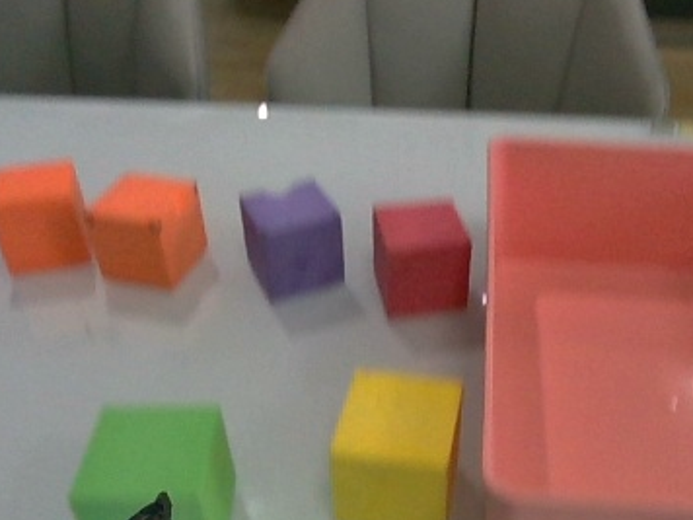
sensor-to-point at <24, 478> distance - 455 millimetres
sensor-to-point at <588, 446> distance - 454 millimetres
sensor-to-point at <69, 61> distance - 1092 millimetres
